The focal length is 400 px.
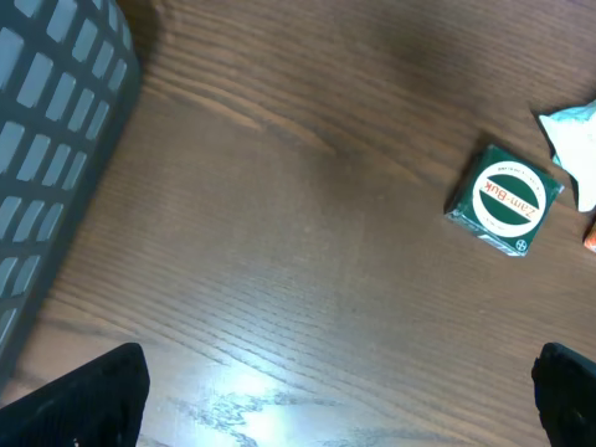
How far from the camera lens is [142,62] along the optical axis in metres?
0.33

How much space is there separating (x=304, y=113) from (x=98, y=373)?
10.66 inches

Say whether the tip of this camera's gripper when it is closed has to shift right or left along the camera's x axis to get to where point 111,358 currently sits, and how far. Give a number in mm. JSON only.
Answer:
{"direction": "left", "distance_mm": 47}

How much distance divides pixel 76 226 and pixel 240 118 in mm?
149

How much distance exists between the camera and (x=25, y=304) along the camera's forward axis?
0.29m

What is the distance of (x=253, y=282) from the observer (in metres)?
0.31

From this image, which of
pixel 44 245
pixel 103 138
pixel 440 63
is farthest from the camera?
pixel 440 63

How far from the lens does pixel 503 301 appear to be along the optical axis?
302 millimetres

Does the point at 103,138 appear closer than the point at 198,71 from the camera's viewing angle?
Yes

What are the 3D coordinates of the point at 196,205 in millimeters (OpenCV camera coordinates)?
(-77, -14, 321)

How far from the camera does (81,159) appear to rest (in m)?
0.28

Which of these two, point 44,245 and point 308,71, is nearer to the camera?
point 44,245

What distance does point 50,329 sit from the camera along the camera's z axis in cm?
31.9

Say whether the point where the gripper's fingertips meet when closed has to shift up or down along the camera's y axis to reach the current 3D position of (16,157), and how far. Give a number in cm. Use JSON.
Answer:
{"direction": "up", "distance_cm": 6.7}

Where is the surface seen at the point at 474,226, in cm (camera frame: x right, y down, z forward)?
(13.2, 0.2, 28.9)

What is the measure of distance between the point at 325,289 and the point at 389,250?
5.8cm

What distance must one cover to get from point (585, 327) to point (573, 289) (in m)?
0.03

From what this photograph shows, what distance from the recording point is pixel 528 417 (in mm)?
294

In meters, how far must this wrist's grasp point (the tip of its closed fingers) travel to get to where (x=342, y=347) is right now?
0.22

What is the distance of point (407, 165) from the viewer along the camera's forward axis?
314 mm

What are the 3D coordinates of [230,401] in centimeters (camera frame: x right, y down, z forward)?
(-5.0, 13.4, 30.8)

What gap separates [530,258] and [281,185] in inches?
8.13

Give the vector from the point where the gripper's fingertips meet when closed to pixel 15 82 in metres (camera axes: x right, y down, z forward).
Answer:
(-0.136, -0.098, 0.101)

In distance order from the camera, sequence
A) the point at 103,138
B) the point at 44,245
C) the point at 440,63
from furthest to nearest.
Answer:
the point at 440,63 → the point at 103,138 → the point at 44,245

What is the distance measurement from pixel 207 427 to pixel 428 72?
12.85 inches

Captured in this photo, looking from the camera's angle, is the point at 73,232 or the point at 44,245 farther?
the point at 73,232

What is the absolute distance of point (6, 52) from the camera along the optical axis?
0.606ft
